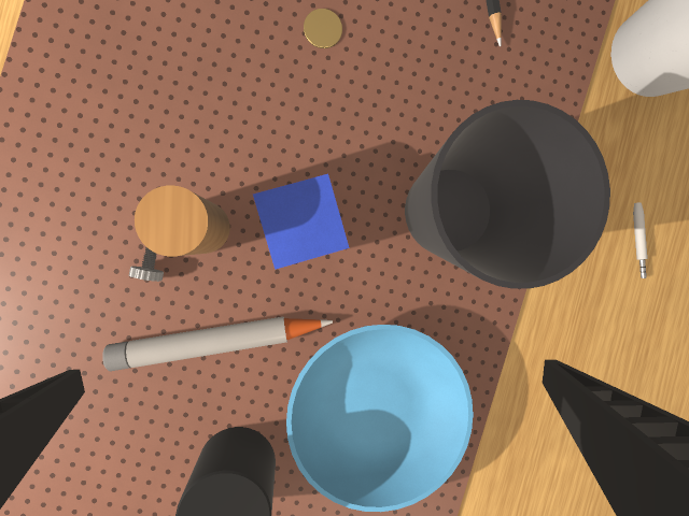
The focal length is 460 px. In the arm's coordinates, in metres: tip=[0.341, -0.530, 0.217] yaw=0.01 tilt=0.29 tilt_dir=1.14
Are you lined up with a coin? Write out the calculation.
Coin: at (322, 28)
Where the gripper would land: (298, 291)
Gap right in the image ~ 0.021 m
Gap up in the image ~ 0.172 m
Image right, in the arm's axes = (cos(yaw), sin(yaw)) = (cos(0.01), sin(0.01)) = (1.000, 0.010)
Image up, in the arm's axes = (-sin(yaw), cos(yaw)) = (-0.010, 1.000)
Move = gap right * image right + gap up * image up = 0.021 * (1.000, 0.010) + 0.172 * (-0.010, 1.000) = (0.019, 0.172) m
Target = tip + move = (0.341, -0.530) + (0.019, 0.172) = (0.360, -0.358) m
Distance to move = sqrt(0.019**2 + 0.172**2) = 0.173 m
Lined up (within 0.02 m)? 0.173 >= 0.02, so no
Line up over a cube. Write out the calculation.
Cube: at (300, 220)
Where the gripper would land: (298, 291)
Gap right in the image ~ 0.001 m
Gap up in the image ~ 0.045 m
Image right, in the arm's axes = (cos(yaw), sin(yaw)) = (cos(0.01), sin(0.01)) = (1.000, 0.010)
Image up, in the arm's axes = (-sin(yaw), cos(yaw)) = (-0.010, 1.000)
Move = gap right * image right + gap up * image up = 0.001 * (1.000, 0.010) + 0.045 * (-0.010, 1.000) = (0.001, 0.045) m
Target = tip + move = (0.341, -0.530) + (0.001, 0.045) = (0.342, -0.485) m
Distance to move = sqrt(0.001**2 + 0.045**2) = 0.045 m
Already lined up (within 0.02 m)? 0.045 >= 0.02, so no
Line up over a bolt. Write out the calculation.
Bolt: at (146, 268)
Where the gripper would land: (298, 291)
Gap right in the image ~ -0.093 m
Gap up in the image ~ 0.019 m
Image right, in the arm's axes = (cos(yaw), sin(yaw)) = (cos(0.01), sin(0.01)) = (1.000, 0.010)
Image up, in the arm's axes = (-sin(yaw), cos(yaw)) = (-0.010, 1.000)
Move = gap right * image right + gap up * image up = -0.093 * (1.000, 0.010) + 0.019 * (-0.010, 1.000) = (-0.093, 0.018) m
Target = tip + move = (0.341, -0.530) + (-0.093, 0.018) = (0.248, -0.512) m
Distance to move = sqrt((-0.093)**2 + 0.018**2) = 0.095 m
Already lined up (within 0.02 m)? 0.095 >= 0.02, so no
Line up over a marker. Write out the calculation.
Marker: at (206, 342)
Where the gripper would land: (298, 291)
Gap right in the image ~ -0.058 m
Gap up in the image ~ -0.027 m
Image right, in the arm's axes = (cos(yaw), sin(yaw)) = (cos(0.01), sin(0.01)) = (1.000, 0.010)
Image up, in the arm's axes = (-sin(yaw), cos(yaw)) = (-0.010, 1.000)
Move = gap right * image right + gap up * image up = -0.058 * (1.000, 0.010) + (-0.027) * (-0.010, 1.000) = (-0.058, -0.028) m
Target = tip + move = (0.341, -0.530) + (-0.058, -0.028) = (0.283, -0.558) m
Distance to move = sqrt((-0.058)**2 + (-0.028)**2) = 0.064 m
Already lined up (within 0.02 m)? 0.064 >= 0.02, so no
